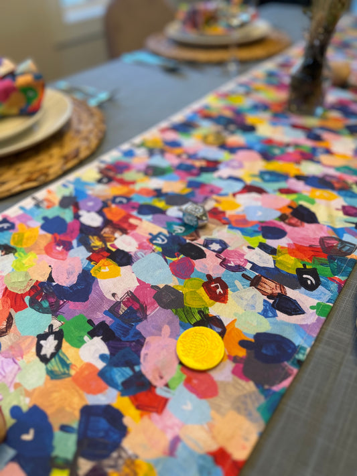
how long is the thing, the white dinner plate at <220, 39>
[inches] around 9.5 in
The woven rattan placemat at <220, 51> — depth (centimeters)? around 122.0 cm
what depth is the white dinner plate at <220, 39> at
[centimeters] around 122.5 cm
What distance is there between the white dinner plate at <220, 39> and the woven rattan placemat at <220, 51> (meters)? around 0.029 m
